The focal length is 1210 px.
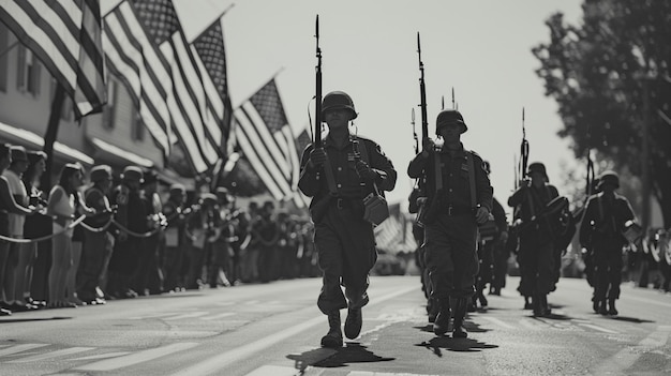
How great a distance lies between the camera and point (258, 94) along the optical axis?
33.8 metres

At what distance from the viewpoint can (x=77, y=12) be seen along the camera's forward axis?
1777 centimetres

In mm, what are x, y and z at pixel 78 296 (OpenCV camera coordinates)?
(-3640, 1535, 17203)

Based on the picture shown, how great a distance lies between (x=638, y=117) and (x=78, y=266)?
27.2m

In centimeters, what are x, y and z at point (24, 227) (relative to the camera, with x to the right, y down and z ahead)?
(-396, 50, 1543)

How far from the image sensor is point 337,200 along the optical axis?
967 centimetres

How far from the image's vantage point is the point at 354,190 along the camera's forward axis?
31.8 feet

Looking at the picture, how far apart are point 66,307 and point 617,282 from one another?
7.18 metres

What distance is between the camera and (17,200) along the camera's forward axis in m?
14.6

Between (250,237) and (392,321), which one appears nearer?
(392,321)

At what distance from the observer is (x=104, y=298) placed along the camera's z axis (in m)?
18.6

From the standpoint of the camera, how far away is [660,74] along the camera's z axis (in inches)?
1521

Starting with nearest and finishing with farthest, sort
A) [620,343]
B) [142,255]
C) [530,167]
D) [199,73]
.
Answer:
1. [620,343]
2. [530,167]
3. [142,255]
4. [199,73]

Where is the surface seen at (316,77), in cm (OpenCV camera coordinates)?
(-16, -97, 1063)

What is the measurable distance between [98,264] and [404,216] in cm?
5713

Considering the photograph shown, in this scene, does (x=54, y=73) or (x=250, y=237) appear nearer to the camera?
(x=54, y=73)

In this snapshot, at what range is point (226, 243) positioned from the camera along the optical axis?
85.4 ft

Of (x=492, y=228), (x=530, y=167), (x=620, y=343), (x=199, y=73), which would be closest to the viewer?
(x=620, y=343)

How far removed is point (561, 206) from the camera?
49.7 ft

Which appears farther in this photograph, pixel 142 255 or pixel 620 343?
pixel 142 255

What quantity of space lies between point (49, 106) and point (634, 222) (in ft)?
65.0

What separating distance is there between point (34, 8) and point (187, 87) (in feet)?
26.8

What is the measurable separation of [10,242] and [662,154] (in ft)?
102
